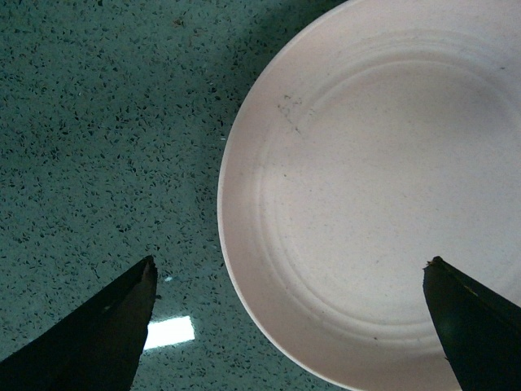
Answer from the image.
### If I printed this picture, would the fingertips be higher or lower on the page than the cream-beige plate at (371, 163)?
The fingertips are lower in the picture.

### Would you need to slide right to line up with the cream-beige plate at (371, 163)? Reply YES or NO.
YES

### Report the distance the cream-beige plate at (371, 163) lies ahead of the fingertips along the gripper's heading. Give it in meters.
That'd be 0.097 m.

